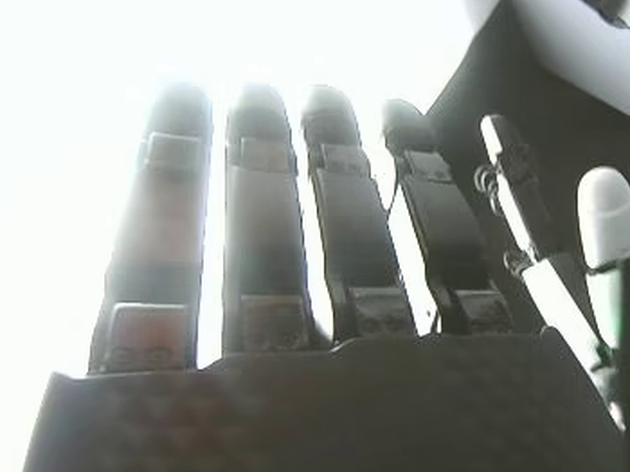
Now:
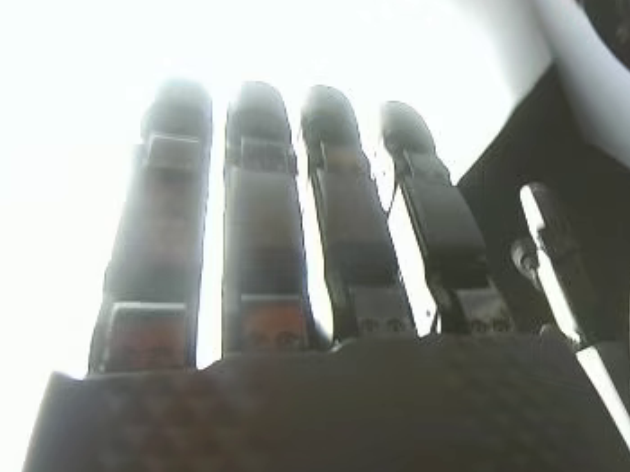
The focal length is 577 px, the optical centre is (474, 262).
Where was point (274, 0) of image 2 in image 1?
out of view
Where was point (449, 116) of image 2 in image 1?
[409, 49]
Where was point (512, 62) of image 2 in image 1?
out of view
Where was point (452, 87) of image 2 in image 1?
[411, 21]
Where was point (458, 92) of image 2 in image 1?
[416, 26]
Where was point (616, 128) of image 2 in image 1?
[569, 52]
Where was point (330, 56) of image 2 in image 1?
out of view
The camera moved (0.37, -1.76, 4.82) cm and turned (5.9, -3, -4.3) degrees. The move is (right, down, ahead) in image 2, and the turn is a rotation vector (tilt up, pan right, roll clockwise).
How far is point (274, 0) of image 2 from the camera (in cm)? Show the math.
Match in image 1: out of view, so can't triangulate
Depth by eye ≈ 38.3 cm
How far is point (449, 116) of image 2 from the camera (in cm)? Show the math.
Match in image 1: (409, 49)
Lens distortion: small
Corrected for the turn = (409, 49) rotated by (-5.9, 3, 4.3) degrees = (454, 112)
Disparity in x = 454 − 449 = 5 px, too small to triangulate
Depth by eye ≈ 54.8 cm
